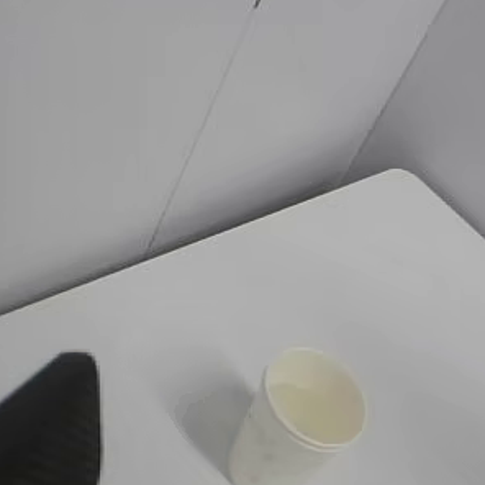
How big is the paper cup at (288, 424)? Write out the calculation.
True size: about 10.6 cm
Edges: (233, 481), (345, 368)
Size in the image = sqrt((345 - 233)^2 + (481 - 368)^2) = 159 px
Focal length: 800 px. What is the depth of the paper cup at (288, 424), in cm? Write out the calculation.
Distance = focal length * true size / size in the image = 800 * 10.6 / 159 = 53.3 cm
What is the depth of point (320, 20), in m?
0.688
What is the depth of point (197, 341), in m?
0.640
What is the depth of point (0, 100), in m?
0.452
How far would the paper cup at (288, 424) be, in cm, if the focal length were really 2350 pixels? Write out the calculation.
Distance = focal length * true size / size in the image = 2350 * 10.6 / 159 = 156.7 cm
